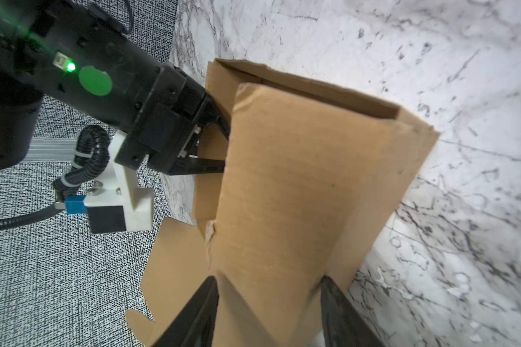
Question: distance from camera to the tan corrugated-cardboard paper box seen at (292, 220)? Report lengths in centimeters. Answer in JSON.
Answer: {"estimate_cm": 7.8}

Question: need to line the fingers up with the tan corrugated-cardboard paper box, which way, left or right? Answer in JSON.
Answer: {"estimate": "right"}

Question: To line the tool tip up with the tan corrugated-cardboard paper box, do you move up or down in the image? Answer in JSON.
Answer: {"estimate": "up"}

